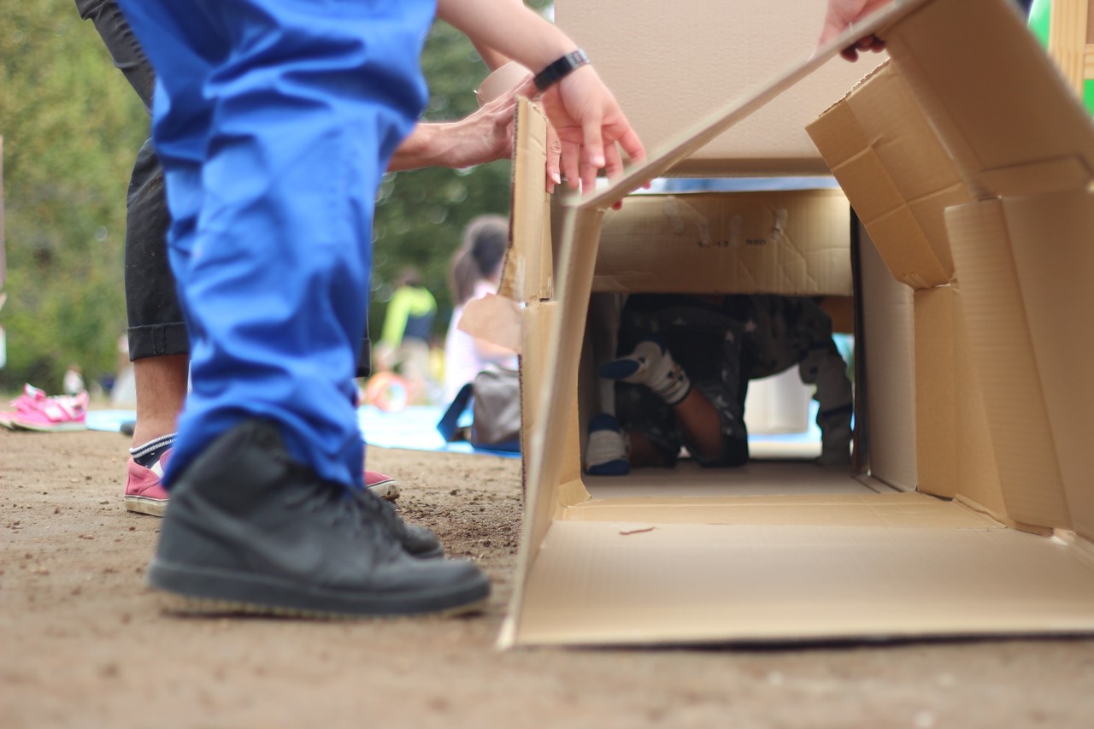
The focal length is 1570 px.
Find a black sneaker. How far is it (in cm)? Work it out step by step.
Location: (293, 542)
Opposite edges: (172, 506), (484, 597)
Apparent size = sqrt((484 - 172)**2 + (597 - 506)**2) = 325 px
Actual size ~ 27.1 cm
Distance = focal length * actual size / apparent size = 1570 * 27.1 / 325 = 130.9 cm
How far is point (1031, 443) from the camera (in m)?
1.507
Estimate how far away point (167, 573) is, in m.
1.311
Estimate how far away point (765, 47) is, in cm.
184.9
